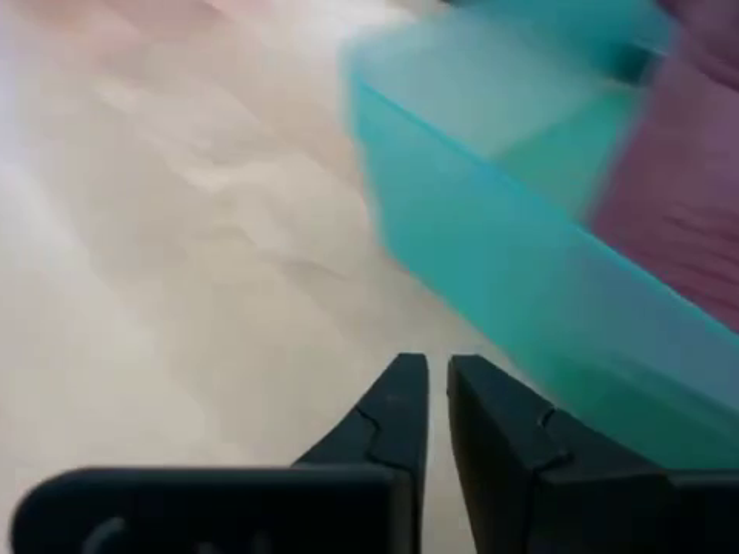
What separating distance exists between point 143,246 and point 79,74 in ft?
0.460

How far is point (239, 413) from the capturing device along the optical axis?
146mm

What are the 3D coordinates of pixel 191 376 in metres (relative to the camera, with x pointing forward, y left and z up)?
(0.154, 0.054, -0.030)

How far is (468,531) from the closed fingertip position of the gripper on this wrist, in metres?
0.050

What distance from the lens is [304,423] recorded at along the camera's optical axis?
0.144 meters

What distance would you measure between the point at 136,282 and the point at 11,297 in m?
0.041

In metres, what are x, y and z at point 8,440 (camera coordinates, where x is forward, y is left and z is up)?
(0.142, 0.101, -0.046)

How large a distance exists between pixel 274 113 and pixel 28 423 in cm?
16.4

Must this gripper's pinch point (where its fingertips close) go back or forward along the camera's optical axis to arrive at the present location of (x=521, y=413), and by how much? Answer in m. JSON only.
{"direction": "back", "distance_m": 0.035}

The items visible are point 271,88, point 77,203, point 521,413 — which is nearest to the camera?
point 521,413

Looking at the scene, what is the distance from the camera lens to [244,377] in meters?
0.154

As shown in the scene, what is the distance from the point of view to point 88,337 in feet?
0.536

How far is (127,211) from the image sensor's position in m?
0.201

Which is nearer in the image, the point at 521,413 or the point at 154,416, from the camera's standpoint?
the point at 521,413

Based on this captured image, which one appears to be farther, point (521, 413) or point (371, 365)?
point (371, 365)

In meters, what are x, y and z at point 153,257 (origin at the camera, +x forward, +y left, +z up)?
(0.185, 0.079, 0.007)

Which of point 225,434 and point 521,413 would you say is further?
point 225,434

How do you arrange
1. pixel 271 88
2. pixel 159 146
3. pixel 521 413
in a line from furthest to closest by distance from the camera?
pixel 271 88 > pixel 159 146 > pixel 521 413

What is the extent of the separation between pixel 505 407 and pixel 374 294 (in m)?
0.100

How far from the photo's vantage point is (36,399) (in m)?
0.150

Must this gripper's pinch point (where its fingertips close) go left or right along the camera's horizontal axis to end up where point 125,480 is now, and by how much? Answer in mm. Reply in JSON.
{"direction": "left", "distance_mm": 32}

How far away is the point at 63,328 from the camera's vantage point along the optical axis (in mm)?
166

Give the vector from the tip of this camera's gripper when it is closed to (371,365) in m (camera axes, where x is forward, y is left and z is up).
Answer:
(0.047, 0.014, -0.008)

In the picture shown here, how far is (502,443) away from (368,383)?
0.281 feet

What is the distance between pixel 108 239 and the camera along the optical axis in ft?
0.627

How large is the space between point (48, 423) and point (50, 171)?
0.397ft

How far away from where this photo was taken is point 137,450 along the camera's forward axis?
140 mm
